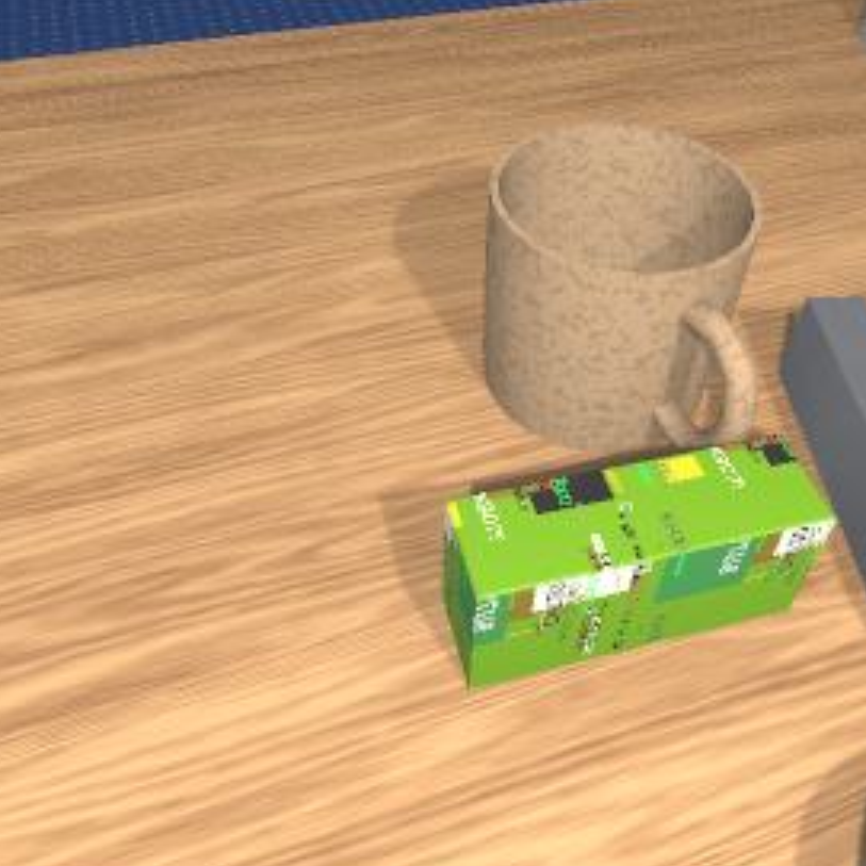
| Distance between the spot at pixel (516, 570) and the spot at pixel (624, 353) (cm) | 8.6 |
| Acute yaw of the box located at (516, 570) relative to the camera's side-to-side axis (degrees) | 14 |
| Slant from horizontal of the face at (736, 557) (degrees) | 89 |
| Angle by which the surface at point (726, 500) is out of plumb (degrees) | 90 |
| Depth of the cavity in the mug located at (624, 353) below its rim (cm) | 7.8 |
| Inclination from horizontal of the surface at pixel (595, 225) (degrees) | 89 |
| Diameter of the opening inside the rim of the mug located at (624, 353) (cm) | 8.3 |
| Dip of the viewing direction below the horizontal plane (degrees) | 49 |
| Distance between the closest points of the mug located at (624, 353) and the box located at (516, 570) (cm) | 0.5 |
